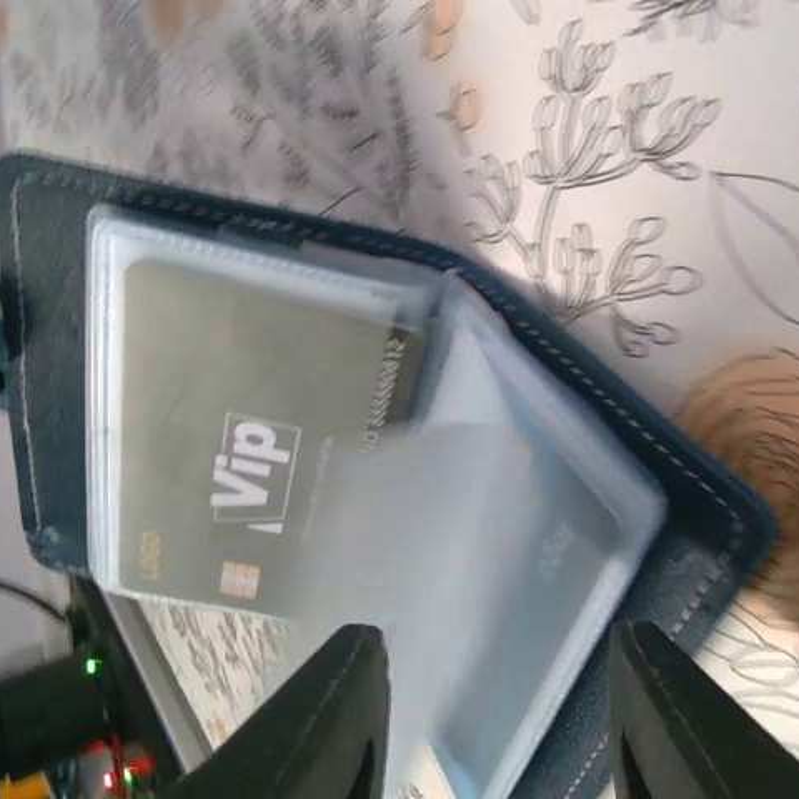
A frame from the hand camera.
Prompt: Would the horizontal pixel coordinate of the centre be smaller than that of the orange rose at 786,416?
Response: yes

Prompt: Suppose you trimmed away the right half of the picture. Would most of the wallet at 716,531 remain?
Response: no

